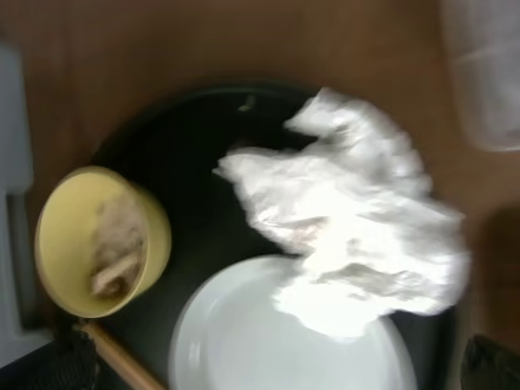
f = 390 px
jaw tips to the yellow bowl located at (93, 184) forward along the gripper's pointing direction: 24.4 centimeters
the round black tray located at (164, 151) distance to camera: 34.9 centimeters
L/R of the yellow bowl located at (93, 184) w.r.t. gripper: Left
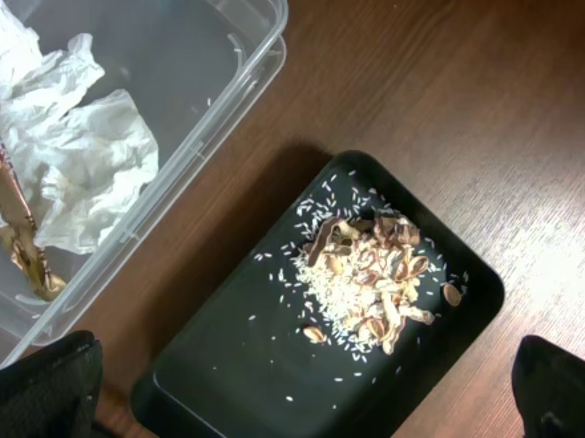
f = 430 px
jaw tips to the white napkin located at (83, 150) forward along the gripper's pointing direction: 23.7 centimeters
the shallow black tray located at (218, 382) distance to camera: 36.8 centimeters
L/R of the shallow black tray located at (218, 382) w.r.t. gripper: Left
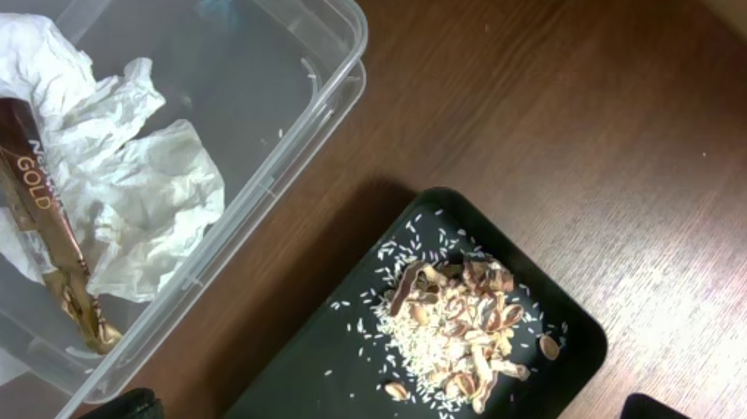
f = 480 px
jaw tips to the white napkin located at (141, 185) forward along the gripper's pointing direction: 23.7 centimeters
the tan-gold wrapper located at (0, 118) distance to camera: 27.6 centimeters
L/R of the tan-gold wrapper located at (0, 118) w.r.t. gripper: Left
